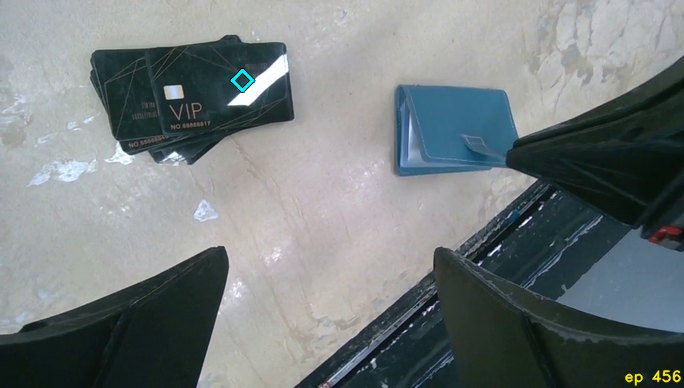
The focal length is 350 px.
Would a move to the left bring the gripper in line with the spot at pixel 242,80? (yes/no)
yes
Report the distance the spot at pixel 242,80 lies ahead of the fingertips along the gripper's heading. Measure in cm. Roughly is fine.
14
